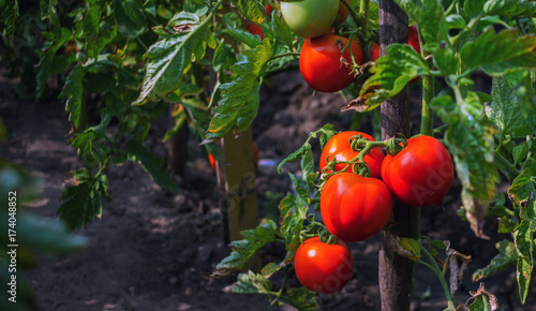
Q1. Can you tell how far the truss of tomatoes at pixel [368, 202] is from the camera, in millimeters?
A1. I'd say 832 mm.

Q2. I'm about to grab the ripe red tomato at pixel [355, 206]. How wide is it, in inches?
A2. Roughly 2.8 in.

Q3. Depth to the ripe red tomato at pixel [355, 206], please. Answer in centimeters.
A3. Roughly 83.1 cm.

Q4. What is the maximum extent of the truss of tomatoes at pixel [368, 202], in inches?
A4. It's 8.1 in long.

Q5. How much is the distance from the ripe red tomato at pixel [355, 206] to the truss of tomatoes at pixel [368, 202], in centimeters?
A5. Estimated: 1.4 cm.

